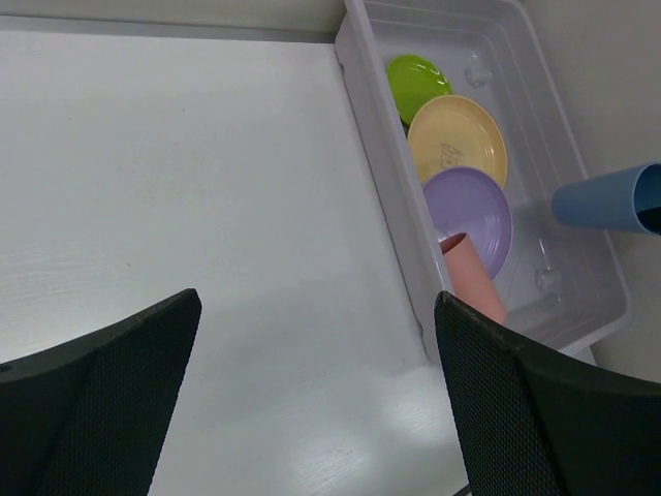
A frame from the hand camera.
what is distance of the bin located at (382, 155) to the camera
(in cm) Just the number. 57.0
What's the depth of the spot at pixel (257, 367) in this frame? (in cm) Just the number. 47.7
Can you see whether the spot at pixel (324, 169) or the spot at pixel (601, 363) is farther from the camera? spot at pixel (601, 363)
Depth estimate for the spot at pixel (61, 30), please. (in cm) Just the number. 46.4
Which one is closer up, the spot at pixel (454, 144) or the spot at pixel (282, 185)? spot at pixel (282, 185)
